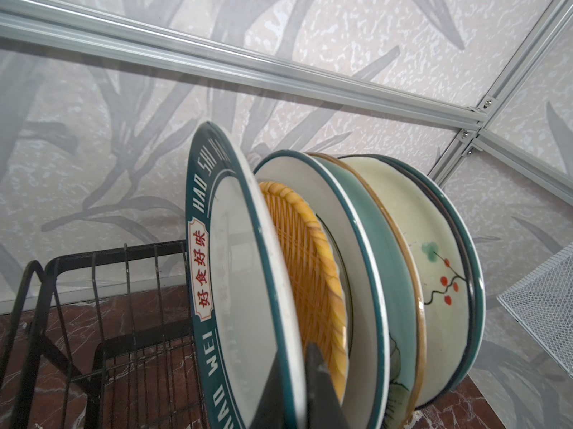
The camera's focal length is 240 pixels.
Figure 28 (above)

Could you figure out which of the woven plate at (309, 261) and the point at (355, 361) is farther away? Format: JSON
{"answer": "woven plate at (309, 261)"}
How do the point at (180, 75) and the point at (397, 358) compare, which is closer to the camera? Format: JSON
{"answer": "point at (397, 358)"}
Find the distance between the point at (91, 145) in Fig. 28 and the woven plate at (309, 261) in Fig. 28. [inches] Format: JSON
{"answer_in": 13.0}
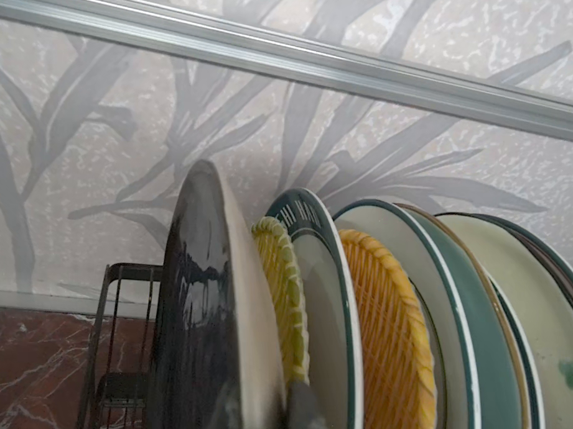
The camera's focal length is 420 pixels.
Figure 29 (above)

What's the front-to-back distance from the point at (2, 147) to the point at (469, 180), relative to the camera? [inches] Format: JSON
{"answer_in": 4.6}
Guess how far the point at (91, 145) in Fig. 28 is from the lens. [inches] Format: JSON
{"answer_in": 12.3}
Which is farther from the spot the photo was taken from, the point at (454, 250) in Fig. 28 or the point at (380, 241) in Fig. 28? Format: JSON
{"answer": "point at (454, 250) in Fig. 28"}
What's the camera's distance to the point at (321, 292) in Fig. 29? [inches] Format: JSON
{"answer_in": 7.9}
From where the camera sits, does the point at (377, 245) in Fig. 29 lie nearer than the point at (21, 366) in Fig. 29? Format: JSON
{"answer": true}
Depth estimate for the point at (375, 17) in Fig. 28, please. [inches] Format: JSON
{"answer_in": 12.7}
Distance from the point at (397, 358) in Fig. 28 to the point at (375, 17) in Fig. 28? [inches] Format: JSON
{"answer_in": 15.1}
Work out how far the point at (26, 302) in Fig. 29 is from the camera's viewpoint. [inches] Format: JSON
{"answer_in": 21.7}
